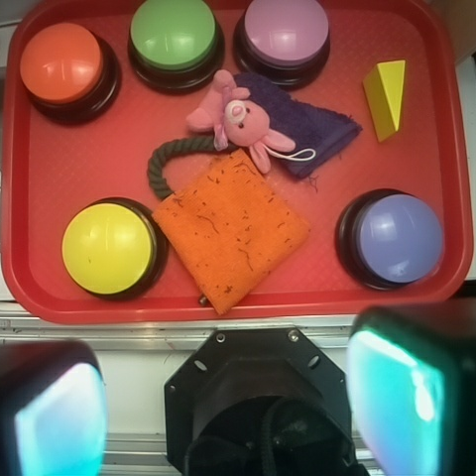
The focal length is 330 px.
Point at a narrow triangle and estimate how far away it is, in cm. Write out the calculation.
Location: (390, 94)
Endpoints: (379, 141), (385, 62)
Span in pixels = √((385 - 379)² + (141 - 62)²) = 79 px
Physical span ≈ 6.6 cm
Depth = focal length × physical span / span in pixels = 330 × 6.6 / 79 = 27.6 cm
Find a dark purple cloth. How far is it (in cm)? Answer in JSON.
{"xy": [309, 129], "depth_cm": 27.2}
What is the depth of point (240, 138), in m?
0.26
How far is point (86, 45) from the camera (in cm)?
26.4
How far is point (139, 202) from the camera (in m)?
0.28
